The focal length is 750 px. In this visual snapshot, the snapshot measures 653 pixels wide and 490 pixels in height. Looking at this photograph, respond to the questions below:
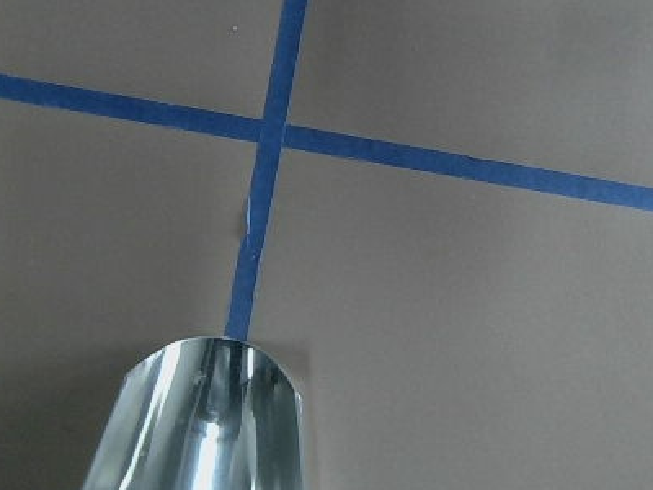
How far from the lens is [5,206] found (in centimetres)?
32.5

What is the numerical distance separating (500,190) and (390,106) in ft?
0.20

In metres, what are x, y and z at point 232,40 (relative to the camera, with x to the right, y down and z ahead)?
(-0.040, -0.087, 0.319)

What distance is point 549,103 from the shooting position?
321mm

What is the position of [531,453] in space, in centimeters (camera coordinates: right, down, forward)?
(9.0, 9.1, 33.3)

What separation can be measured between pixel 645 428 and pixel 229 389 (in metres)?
0.18

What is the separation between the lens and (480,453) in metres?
0.33

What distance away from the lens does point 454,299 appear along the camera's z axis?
0.33 m

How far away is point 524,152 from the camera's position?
32.3cm

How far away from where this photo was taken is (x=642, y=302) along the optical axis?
32.8 centimetres

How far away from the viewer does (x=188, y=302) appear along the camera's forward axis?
1.077ft

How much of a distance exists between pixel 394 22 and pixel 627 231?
0.14 m

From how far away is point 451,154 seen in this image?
1.059ft

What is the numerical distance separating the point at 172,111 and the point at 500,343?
173 mm

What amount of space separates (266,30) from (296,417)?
0.16 m

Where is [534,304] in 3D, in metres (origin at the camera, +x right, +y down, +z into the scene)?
(0.091, 0.026, 0.328)

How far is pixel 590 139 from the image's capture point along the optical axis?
0.32 m

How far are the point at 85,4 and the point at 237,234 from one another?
0.12 metres
